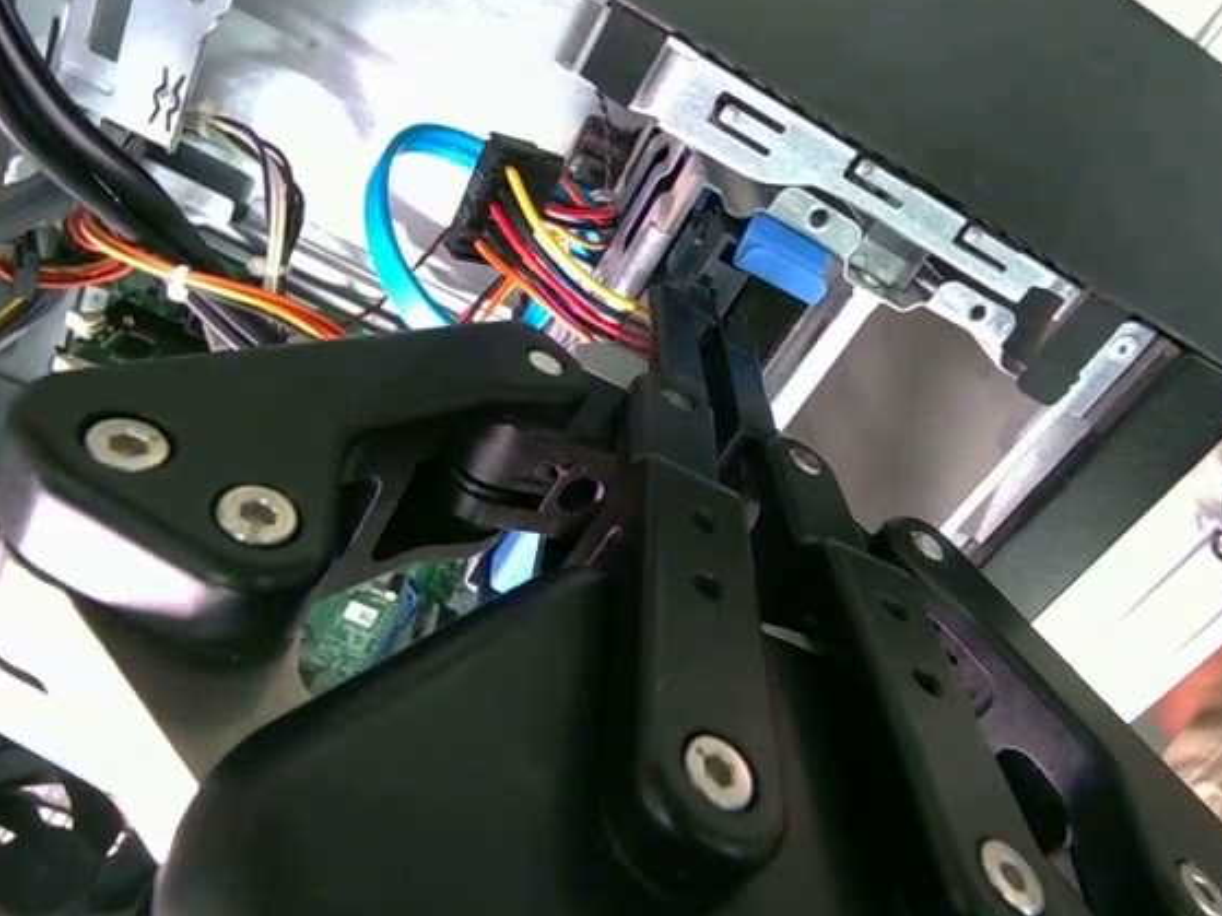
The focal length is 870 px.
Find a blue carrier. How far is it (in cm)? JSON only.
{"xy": [774, 259], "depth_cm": 15.0}
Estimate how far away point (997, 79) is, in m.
0.125
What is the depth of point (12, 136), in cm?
17.9
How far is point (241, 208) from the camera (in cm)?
30.3
